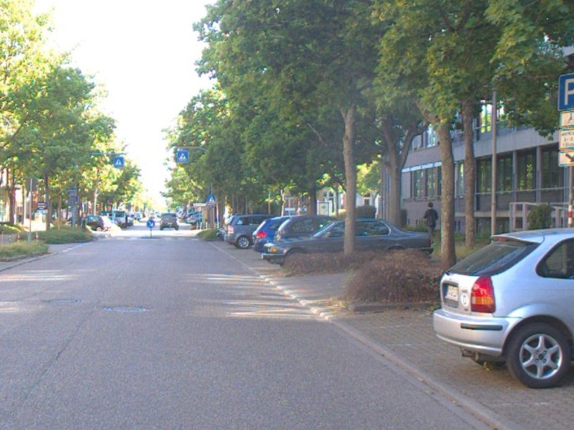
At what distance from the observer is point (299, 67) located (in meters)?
23.5

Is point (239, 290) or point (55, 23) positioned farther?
point (55, 23)

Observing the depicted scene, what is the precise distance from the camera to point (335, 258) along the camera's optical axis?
29828 mm

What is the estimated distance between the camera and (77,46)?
41.0m

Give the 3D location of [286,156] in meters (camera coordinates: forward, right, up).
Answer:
(53.65, -0.05, 2.62)

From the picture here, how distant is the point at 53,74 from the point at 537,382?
104ft

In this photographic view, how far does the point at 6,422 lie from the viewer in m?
8.47

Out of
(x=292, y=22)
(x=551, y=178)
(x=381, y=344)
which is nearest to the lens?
(x=381, y=344)

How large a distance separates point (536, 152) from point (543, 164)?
335cm

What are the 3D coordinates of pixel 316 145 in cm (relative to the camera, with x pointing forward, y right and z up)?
(5019, 128, 295)

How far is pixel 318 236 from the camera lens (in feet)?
106

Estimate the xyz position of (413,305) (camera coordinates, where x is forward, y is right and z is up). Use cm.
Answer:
(1876, 207, -142)

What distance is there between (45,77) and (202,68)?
10.4 meters

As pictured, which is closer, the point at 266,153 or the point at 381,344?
the point at 381,344

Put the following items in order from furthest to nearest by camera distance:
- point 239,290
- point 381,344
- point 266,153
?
1. point 266,153
2. point 239,290
3. point 381,344

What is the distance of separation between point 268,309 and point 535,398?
32.7 ft

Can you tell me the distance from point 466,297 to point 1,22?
102 ft

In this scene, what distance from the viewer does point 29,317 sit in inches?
680

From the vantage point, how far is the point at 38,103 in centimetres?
3938

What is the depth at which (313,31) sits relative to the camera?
899 inches

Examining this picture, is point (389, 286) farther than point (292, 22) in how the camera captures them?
No

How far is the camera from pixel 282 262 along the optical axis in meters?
32.2

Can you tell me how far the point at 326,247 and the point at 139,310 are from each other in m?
13.8
